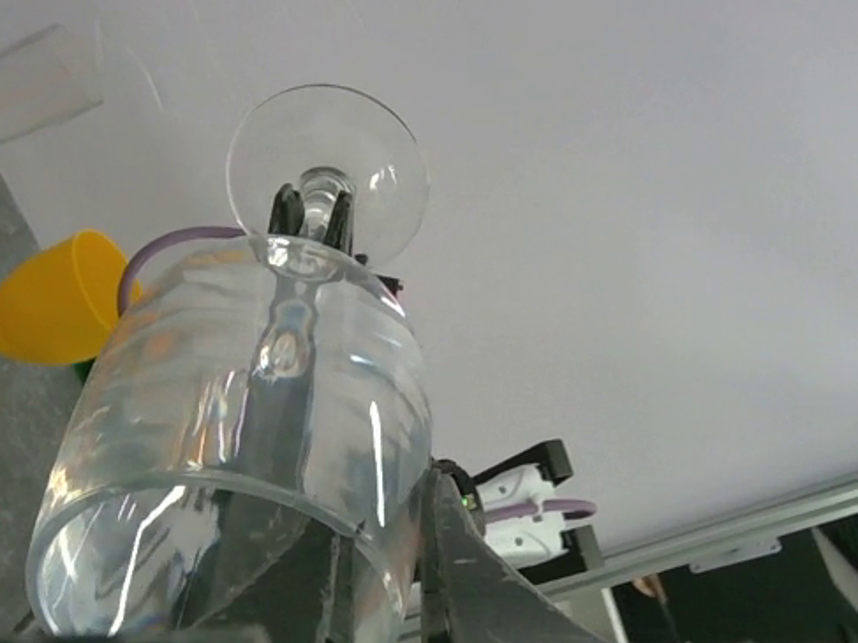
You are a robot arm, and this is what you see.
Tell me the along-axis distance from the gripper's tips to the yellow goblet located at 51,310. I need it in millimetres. ~284 mm
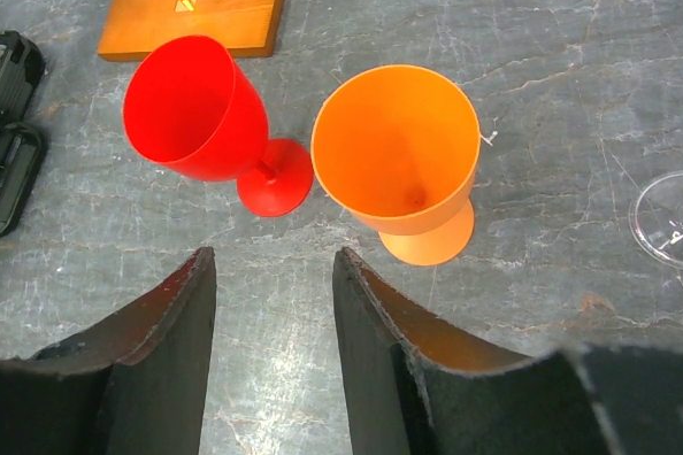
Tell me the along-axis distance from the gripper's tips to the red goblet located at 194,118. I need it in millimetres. ~192 mm
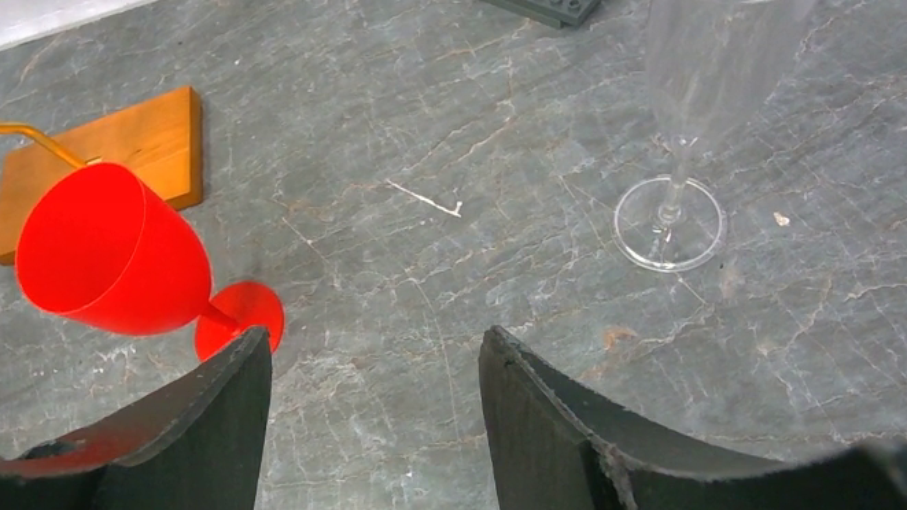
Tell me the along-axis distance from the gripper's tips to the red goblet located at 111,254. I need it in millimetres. ~149 mm
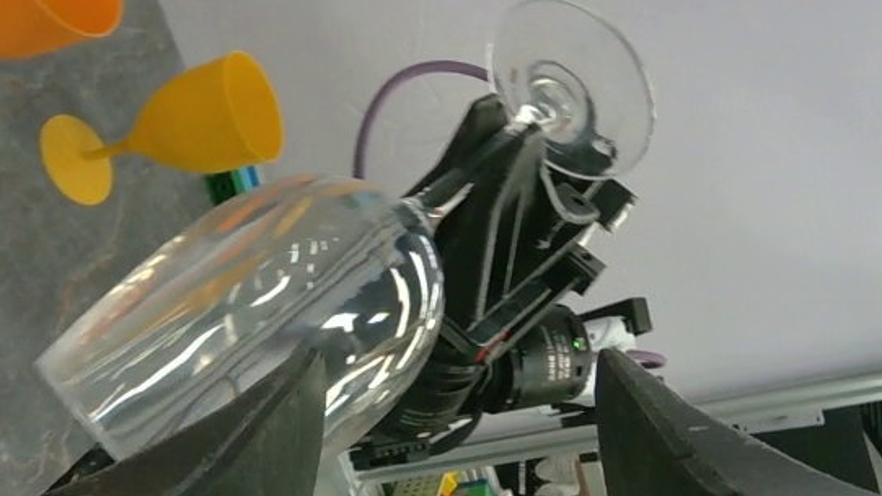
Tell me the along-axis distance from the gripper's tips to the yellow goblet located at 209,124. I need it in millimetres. ~329 mm
